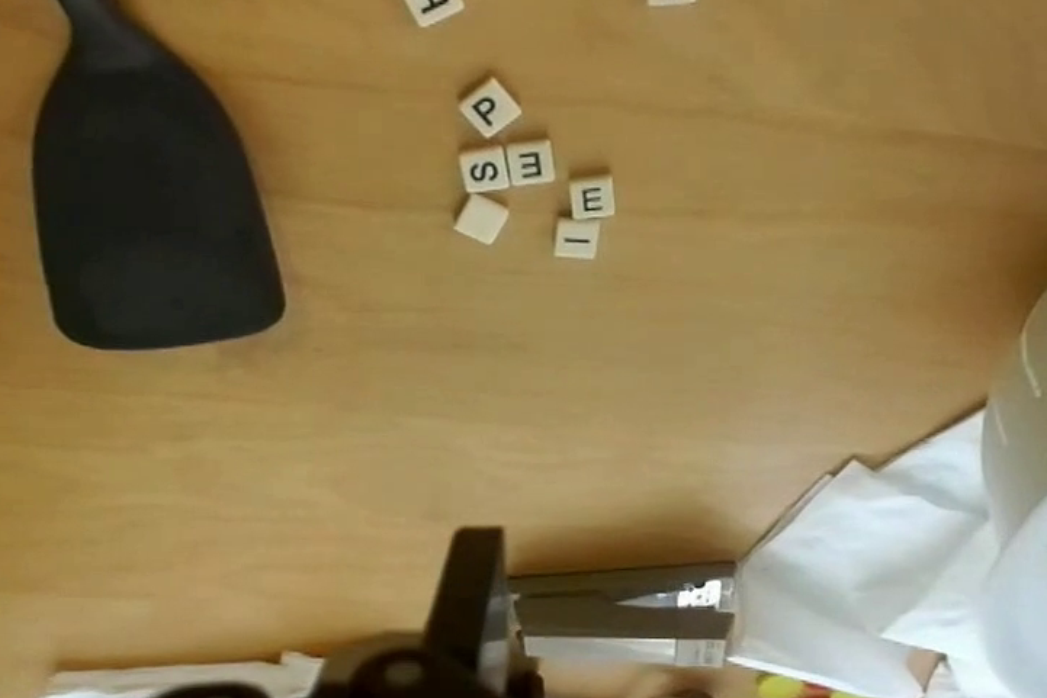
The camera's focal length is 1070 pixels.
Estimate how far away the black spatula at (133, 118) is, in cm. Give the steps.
True size ≈ 7.2 cm
Edges: (33, 136), (219, 103)
Size in the image = √((219 − 33)² + (136 − 103)²) = 189 px
Distance from the camera = focal length × true size ÷ size in the image = 1070 × 7.2 ÷ 189 = 40.8 cm
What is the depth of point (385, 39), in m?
0.411
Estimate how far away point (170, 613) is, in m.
0.647
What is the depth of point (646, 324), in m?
0.520
